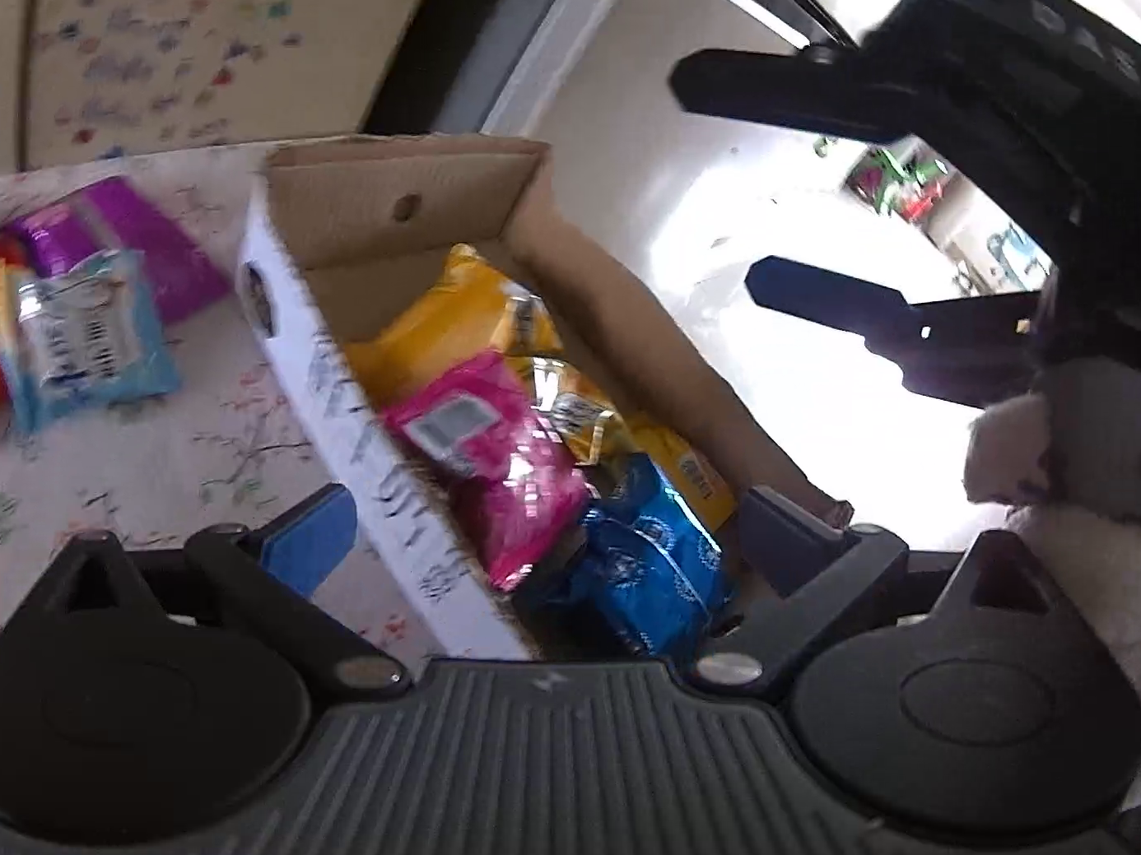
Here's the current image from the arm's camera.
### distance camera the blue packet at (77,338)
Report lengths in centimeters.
Somewhere near 19.9cm.

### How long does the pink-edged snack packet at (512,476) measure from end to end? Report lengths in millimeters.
About 78mm, I think.

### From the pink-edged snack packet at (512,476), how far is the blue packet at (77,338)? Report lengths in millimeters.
approx 189mm

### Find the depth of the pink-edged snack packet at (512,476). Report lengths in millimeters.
It's roughly 218mm from the lens.

